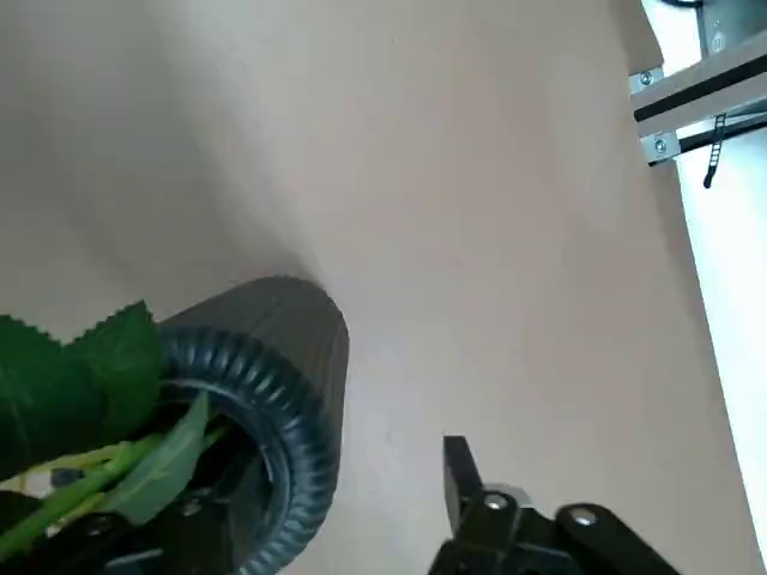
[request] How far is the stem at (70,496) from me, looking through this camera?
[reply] About 10.2cm
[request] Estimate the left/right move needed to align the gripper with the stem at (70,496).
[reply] 6.1cm left
